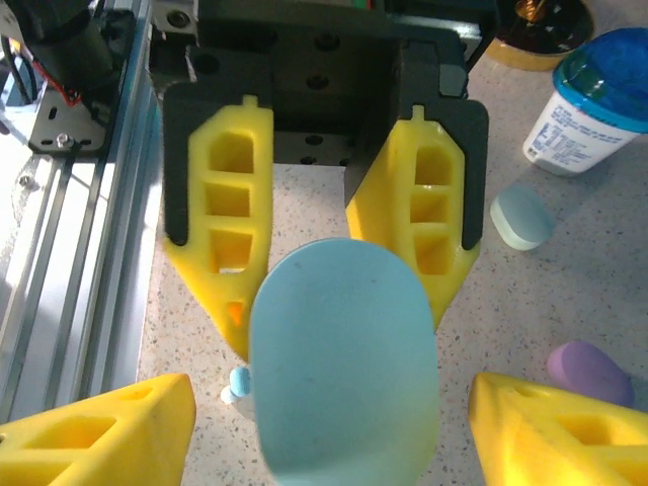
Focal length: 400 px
From the camera's perspective, should a hand pushing the blue lid sideways toward the gripper start on its right or left side?
A: left B: right
Answer: B
To back off from the blue lid, should the gripper head right or left in the camera's view?
A: right B: left
Answer: B
